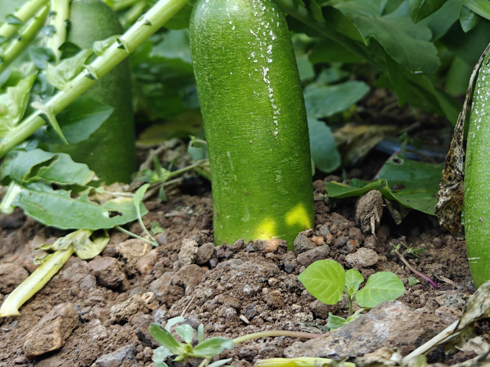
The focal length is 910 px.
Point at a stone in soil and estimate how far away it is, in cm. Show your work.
Position in the image: (376, 332)
Edge pixels: (283, 352), (453, 315)
Span in pixels = √((453 − 283)² + (352 − 315)²) = 174 px
Real span ≈ 9.0 cm
Distance = focal length × real span ÷ span in pixels = 910 × 9.0 ÷ 174 = 47.1 cm
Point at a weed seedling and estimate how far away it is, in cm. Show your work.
Position in the image: (348, 283)
Edge pixels: (300, 282), (401, 294)
Span in pixels = √((401 − 300)² + (294 − 282)²) = 102 px
Real span ≈ 5.7 cm
Distance = focal length × real span ÷ span in pixels = 910 × 5.7 ÷ 102 = 50.9 cm
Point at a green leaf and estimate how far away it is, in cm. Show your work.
Position in the image: (74, 209)
Edge pixels: (15, 201), (142, 215)
Span in pixels = √((142 − 15)² + (215 − 201)²) = 128 px
Real span ≈ 8.9 cm
Distance = focal length × real span ÷ span in pixels = 910 × 8.9 ÷ 128 = 63.3 cm
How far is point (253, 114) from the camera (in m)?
0.57
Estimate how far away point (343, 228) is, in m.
0.60
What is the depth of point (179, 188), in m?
0.73
